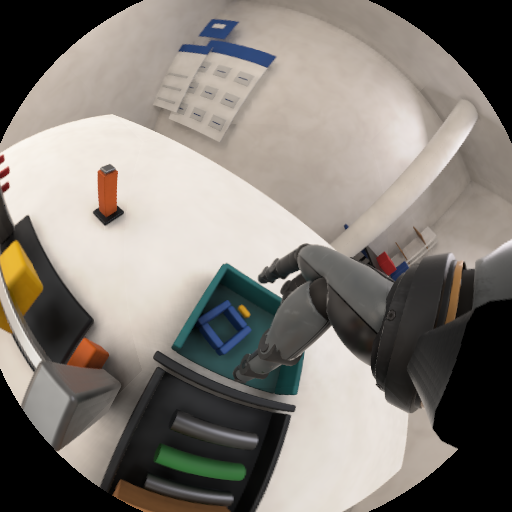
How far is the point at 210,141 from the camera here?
2.024 meters

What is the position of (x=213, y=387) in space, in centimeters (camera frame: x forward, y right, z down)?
(14.3, -4.7, 14.6)

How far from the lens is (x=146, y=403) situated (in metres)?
0.092

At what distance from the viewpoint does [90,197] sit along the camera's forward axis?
0.698ft

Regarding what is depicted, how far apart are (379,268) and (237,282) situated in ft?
6.864

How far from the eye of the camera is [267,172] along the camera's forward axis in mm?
2138

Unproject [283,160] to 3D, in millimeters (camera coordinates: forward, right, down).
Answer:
(1977, 366, -1271)

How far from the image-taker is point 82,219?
0.184 meters

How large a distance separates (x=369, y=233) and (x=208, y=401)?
1.725 metres

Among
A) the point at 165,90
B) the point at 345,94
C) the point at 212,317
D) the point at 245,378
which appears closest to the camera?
the point at 245,378

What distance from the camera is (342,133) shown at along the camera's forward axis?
1.518 meters

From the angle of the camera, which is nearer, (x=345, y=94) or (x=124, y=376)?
(x=124, y=376)

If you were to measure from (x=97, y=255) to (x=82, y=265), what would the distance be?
0.102 ft

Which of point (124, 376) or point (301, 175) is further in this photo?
point (301, 175)

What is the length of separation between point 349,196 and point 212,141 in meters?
2.115

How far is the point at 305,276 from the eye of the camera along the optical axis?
11.0 cm

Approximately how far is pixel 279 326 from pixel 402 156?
8.859 ft

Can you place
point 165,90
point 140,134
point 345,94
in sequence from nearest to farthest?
point 140,134 → point 345,94 → point 165,90

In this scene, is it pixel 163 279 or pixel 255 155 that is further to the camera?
pixel 255 155

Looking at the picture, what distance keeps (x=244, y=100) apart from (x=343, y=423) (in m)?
2.627

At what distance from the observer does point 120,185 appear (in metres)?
0.275

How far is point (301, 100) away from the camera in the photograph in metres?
1.399

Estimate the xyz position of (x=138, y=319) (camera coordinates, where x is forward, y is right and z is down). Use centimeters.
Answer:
(17.4, -15.5, 8.4)
